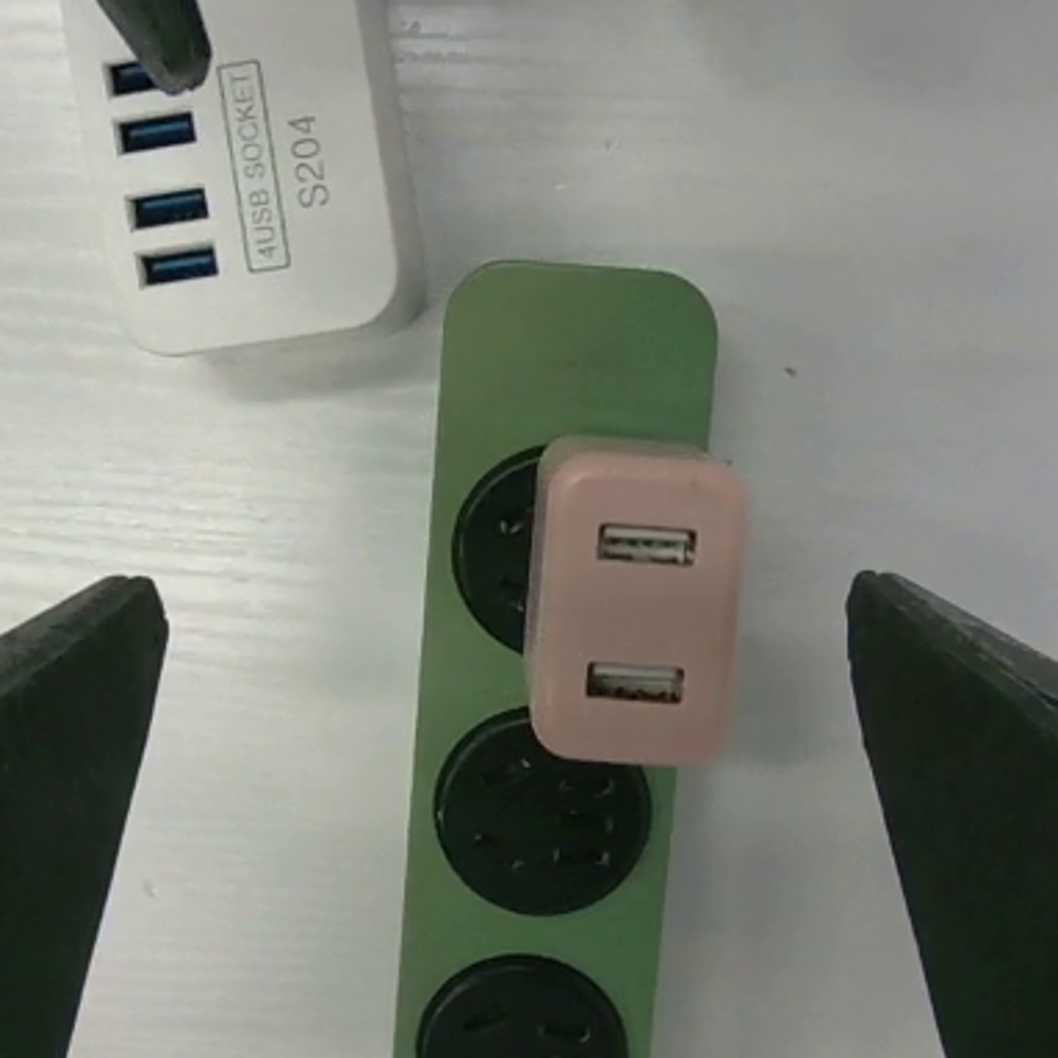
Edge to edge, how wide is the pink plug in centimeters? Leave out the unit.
2.7
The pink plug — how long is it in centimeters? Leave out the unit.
4.2
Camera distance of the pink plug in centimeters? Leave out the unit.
15.2
